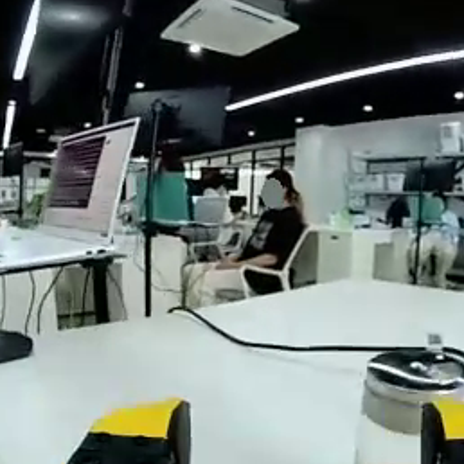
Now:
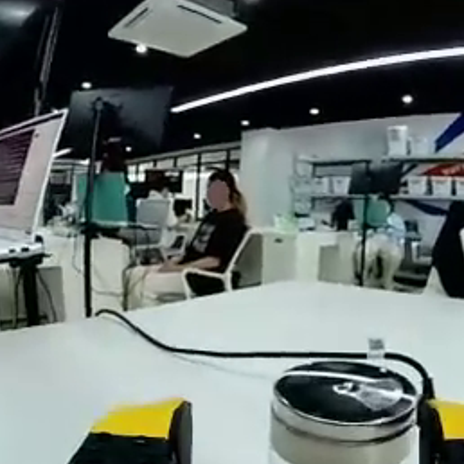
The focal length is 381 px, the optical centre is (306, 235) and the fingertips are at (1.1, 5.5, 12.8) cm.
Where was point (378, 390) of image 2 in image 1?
[444, 370]
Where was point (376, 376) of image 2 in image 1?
[441, 362]
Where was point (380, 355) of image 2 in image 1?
[438, 348]
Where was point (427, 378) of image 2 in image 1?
out of view
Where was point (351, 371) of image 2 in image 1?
[420, 357]
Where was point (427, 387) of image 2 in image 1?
out of view
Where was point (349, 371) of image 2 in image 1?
[418, 357]
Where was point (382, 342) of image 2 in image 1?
[439, 337]
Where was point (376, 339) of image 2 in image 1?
[434, 334]
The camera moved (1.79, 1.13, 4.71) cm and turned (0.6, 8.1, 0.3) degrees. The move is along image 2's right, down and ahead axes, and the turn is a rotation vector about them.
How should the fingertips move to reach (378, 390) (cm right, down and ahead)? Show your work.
Same point in image 1: (444, 370)
Lens distortion: too large to triangulate
Depth by eye ~ 12.8 cm
Right of the camera ~ 2.6 cm
Down from the camera ~ 5.6 cm
Offset = (right, down, depth) - fingertips = (2.6, 5.6, 12.8) - (1.1, 5.5, 12.8) = (1.5, 0.1, 0.0) cm
Between the fingers? yes
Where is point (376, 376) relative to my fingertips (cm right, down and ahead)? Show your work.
Same point in image 1: (441, 362)
Lens distortion: too large to triangulate
Depth by eye ~ 14.1 cm
Right of the camera ~ 2.8 cm
Down from the camera ~ 5.6 cm
Offset = (right, down, depth) - fingertips = (2.8, 5.6, 14.1) - (1.1, 5.5, 12.8) = (1.7, 0.1, 1.3) cm
Between the fingers? maybe
